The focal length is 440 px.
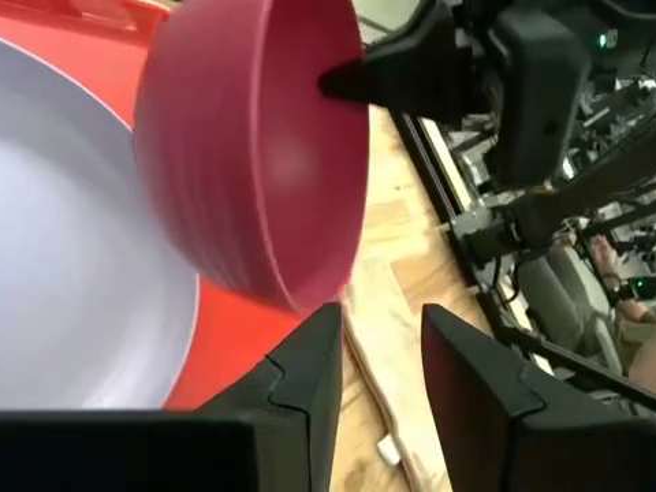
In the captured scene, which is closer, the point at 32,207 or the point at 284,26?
the point at 284,26

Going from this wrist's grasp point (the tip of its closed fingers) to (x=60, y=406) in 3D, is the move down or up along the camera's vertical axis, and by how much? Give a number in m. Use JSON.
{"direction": "down", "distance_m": 0.063}

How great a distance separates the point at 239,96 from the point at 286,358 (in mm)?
89

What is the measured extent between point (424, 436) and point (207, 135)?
1.378ft

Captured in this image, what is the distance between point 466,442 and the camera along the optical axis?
7.4 centimetres

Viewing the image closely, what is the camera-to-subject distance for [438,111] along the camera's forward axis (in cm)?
23.9

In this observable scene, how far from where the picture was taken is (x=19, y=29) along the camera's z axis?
314 mm

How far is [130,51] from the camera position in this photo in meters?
0.378

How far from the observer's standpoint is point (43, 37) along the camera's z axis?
1.060ft

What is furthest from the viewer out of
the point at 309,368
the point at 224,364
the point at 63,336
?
the point at 224,364

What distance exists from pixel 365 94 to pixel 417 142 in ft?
1.677

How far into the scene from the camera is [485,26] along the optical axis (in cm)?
20.4

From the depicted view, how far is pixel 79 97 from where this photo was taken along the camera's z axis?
285 mm

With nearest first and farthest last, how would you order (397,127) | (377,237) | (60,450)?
1. (60,450)
2. (377,237)
3. (397,127)

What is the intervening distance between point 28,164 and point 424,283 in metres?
0.462

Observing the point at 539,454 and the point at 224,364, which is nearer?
the point at 539,454

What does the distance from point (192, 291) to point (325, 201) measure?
102mm

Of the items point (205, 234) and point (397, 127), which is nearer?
point (205, 234)

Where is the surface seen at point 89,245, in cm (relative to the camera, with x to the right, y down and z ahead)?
(-14.8, 0.0, 28.0)

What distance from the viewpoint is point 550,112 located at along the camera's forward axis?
0.165 metres

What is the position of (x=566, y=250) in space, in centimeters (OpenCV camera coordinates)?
(88.7, 1.7, 159.8)

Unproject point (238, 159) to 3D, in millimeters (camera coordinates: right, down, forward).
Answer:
(-27, -27, 137)

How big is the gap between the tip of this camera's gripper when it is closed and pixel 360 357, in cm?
33.5

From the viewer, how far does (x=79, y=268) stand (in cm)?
27.0

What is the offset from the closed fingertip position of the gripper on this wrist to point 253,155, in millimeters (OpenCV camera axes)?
(-37, -47, 25)

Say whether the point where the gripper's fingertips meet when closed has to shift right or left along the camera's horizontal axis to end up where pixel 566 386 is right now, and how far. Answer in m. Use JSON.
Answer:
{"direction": "right", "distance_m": 0.021}

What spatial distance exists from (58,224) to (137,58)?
7.14 inches
